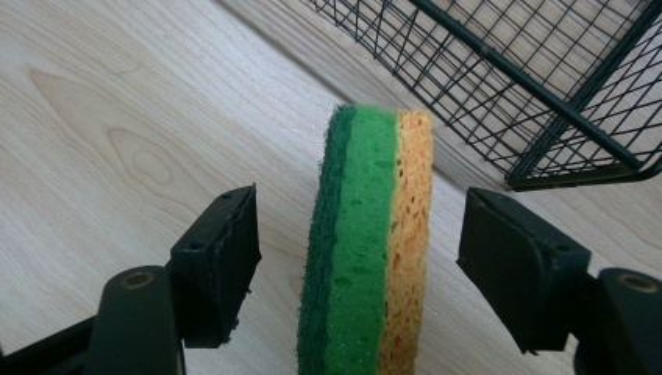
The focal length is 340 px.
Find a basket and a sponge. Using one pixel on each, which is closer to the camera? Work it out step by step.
Basket: at (555, 72), depth ~ 17.5 cm
Sponge: at (364, 278), depth ~ 7.5 cm
Comparison: 7.5 < 17.5
Closer: sponge
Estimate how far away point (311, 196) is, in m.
0.177
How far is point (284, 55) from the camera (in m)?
0.182
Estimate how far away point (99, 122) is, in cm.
18.2
